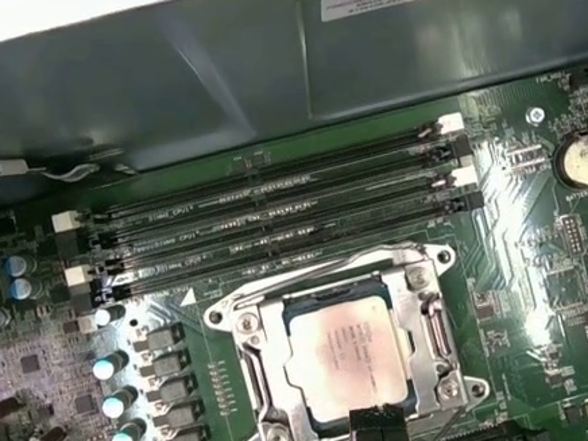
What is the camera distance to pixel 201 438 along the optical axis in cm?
21.1

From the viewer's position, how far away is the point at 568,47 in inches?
7.38

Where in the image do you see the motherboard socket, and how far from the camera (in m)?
(420, 275), 0.207 m

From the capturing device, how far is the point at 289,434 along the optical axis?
0.685 ft

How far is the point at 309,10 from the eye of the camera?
0.11 metres

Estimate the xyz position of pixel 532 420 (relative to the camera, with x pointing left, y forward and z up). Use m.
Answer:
(-0.097, 0.209, -0.082)

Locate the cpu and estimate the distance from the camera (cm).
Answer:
[347,354], 20.5 cm

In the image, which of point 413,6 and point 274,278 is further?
point 274,278

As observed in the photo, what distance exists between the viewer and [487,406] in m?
0.21

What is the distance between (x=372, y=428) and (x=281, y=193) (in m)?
0.10

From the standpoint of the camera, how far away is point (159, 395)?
0.21 metres

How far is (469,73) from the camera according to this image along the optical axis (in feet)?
0.63

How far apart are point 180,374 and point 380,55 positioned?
0.14 metres

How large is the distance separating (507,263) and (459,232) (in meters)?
0.02

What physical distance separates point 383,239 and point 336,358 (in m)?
0.05

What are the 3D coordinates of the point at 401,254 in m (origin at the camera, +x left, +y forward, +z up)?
(-0.043, 0.211, -0.013)

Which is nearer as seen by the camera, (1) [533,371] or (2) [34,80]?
(2) [34,80]

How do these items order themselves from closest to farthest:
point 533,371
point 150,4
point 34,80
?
point 150,4, point 34,80, point 533,371

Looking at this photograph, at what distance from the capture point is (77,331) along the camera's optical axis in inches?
8.60
